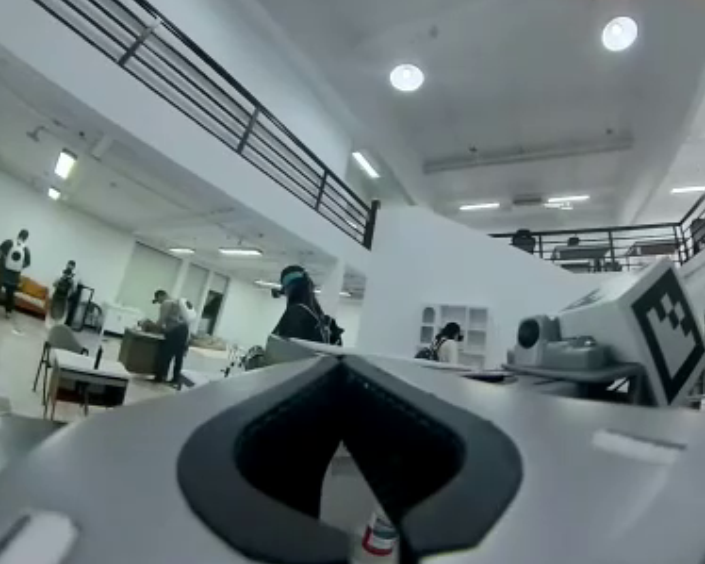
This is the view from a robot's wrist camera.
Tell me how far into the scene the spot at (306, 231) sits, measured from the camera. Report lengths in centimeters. 386.5 centimeters
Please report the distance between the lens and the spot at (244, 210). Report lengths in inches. 119.3 inches
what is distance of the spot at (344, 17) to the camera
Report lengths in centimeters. 333.1 centimeters
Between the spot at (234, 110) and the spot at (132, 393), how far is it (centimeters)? 407.4 centimeters
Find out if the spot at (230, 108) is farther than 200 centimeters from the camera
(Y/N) Y
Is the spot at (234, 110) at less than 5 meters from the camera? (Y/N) Y
